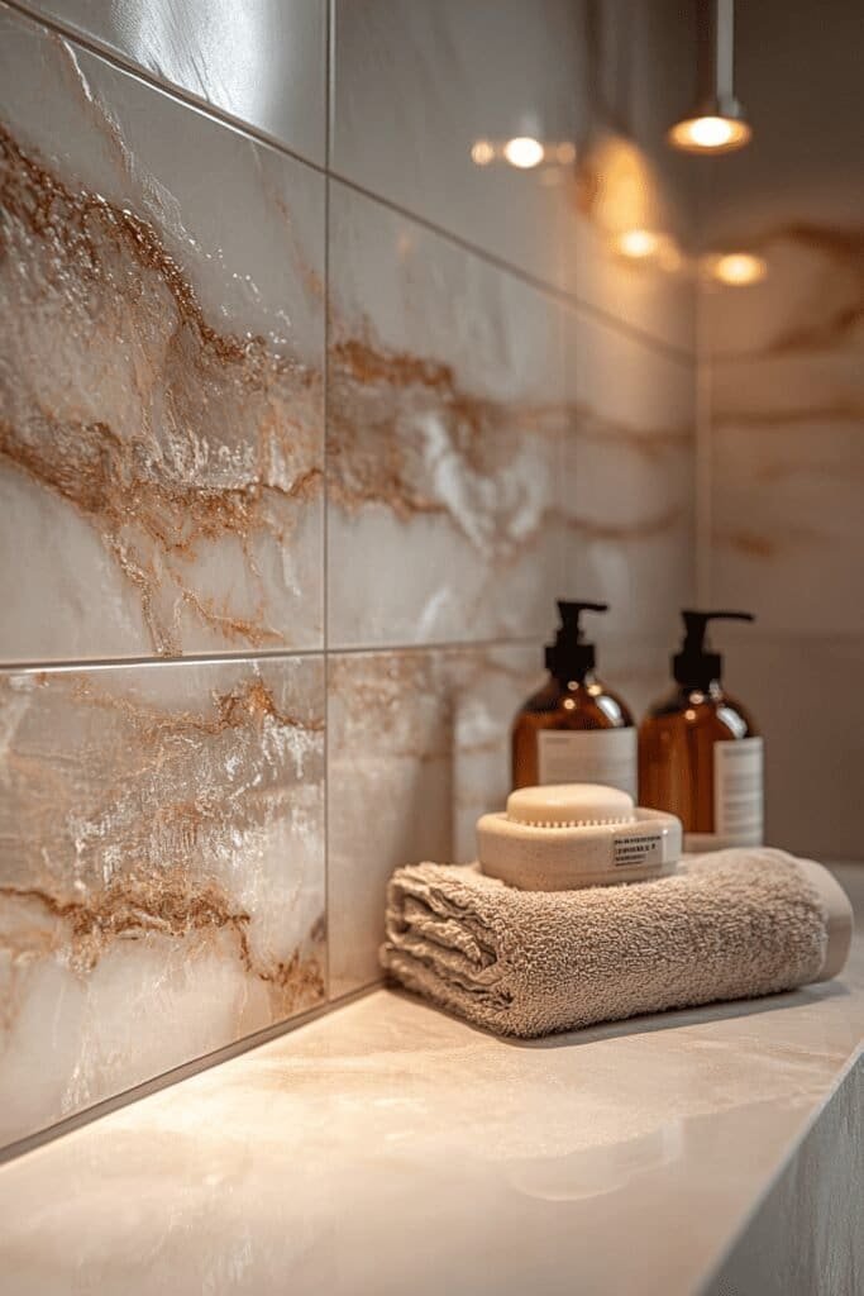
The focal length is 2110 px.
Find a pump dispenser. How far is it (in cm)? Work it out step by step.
Location: (703, 749)
Opposite edges: (688, 609), (711, 848)
Size in the image = sqrt((711 - 688)**2 + (848 - 609)**2) = 240 px
Physical size ~ 16.9 cm
Distance from the camera = focal length * physical size / size in the image = 2110 * 16.9 / 240 = 148.6 cm
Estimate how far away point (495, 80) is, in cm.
146.7
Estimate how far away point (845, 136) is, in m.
1.759
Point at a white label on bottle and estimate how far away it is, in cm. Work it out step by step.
Location: (735, 797)
Opposite edges: (721, 849), (748, 738)
Size in the image = sqrt((748 - 721)**2 + (849 - 738)**2) = 114 px
Physical size ~ 8.0 cm
Distance from the camera = focal length * physical size / size in the image = 2110 * 8.0 / 114 = 148.1 cm
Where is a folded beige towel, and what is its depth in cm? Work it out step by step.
Location: (614, 938)
Opposite edges: (381, 954), (851, 923)
Size in the image = sqrt((851 - 381)**2 + (954 - 923)**2) = 471 px
Physical size ~ 28.1 cm
Distance from the camera = focal length * physical size / size in the image = 2110 * 28.1 / 471 = 125.9 cm
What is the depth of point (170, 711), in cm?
117.6
